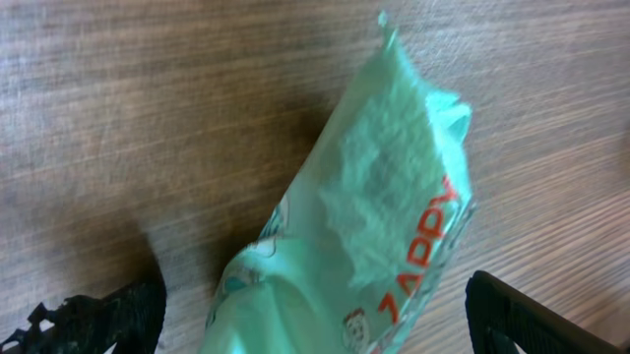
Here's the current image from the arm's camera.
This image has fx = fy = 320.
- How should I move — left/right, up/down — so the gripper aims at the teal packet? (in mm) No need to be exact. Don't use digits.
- Right four millimetres, then up thirteen millimetres.
